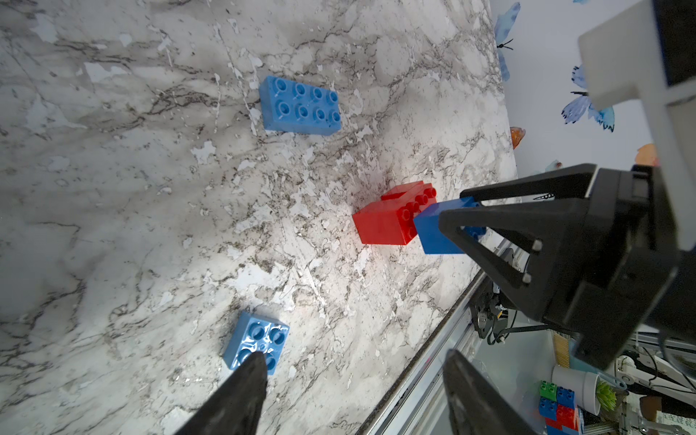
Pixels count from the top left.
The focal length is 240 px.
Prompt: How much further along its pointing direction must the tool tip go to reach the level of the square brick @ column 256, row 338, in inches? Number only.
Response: 2.1

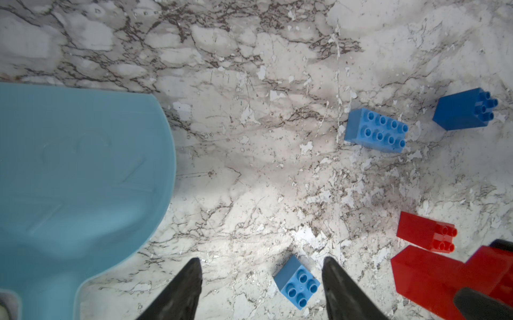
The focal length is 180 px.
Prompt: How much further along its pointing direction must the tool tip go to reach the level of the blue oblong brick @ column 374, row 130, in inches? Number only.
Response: 4.9

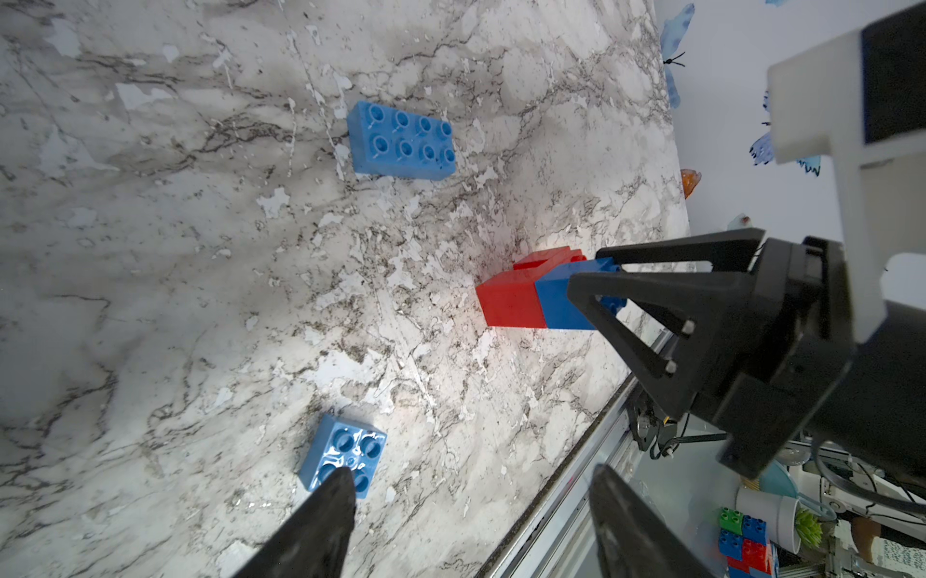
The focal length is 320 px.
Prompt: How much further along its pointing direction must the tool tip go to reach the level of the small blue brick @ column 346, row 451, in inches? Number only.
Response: 2.0

